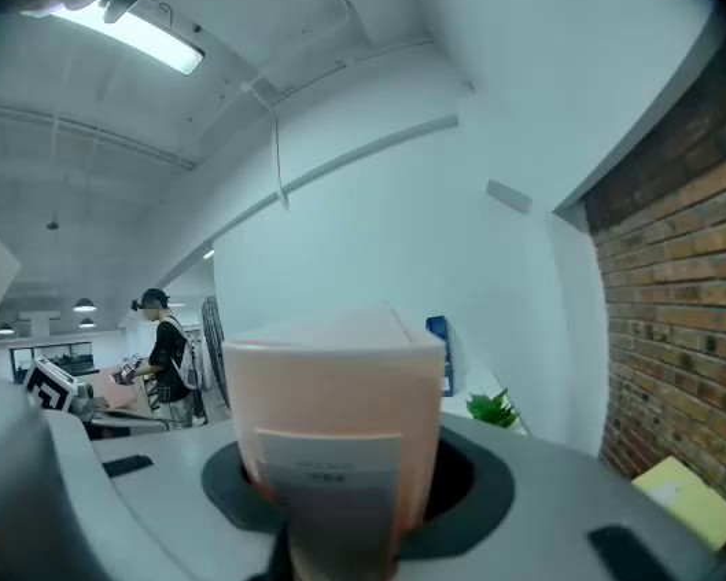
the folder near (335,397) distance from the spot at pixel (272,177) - 70.4 inches
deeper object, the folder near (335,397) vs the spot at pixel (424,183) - the spot at pixel (424,183)
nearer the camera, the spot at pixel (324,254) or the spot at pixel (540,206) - the spot at pixel (540,206)
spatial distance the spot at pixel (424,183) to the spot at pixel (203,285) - 107.8 inches
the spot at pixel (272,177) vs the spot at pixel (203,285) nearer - the spot at pixel (272,177)
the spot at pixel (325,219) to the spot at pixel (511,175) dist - 42.5 inches
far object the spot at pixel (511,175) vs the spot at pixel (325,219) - the spot at pixel (325,219)
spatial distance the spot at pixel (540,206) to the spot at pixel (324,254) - 47.8 inches
